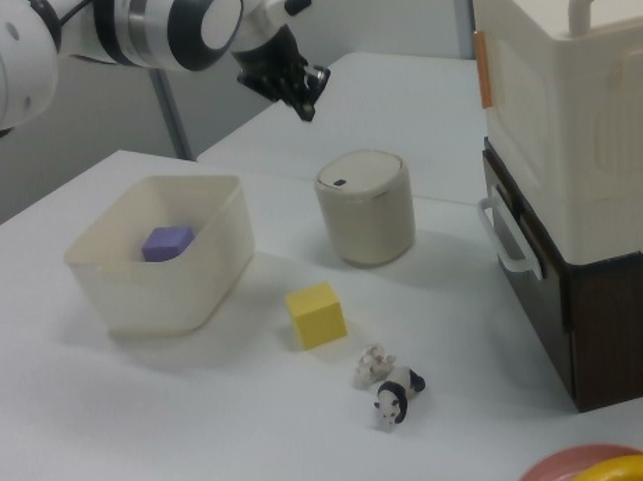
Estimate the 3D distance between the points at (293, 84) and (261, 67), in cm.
6.8
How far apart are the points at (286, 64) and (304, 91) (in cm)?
8.3
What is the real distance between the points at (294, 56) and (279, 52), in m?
0.029
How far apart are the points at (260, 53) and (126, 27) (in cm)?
17.8
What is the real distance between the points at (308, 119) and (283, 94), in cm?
6.0
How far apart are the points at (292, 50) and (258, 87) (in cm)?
10.1
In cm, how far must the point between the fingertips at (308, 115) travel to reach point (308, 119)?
1.3
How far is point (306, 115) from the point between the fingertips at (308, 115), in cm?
1.9
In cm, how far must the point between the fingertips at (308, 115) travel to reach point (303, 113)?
2.2
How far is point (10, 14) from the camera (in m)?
0.644
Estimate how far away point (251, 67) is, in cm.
100.8
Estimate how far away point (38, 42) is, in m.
0.660
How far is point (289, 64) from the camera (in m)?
1.023
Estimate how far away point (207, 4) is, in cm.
83.5
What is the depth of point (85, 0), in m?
0.850
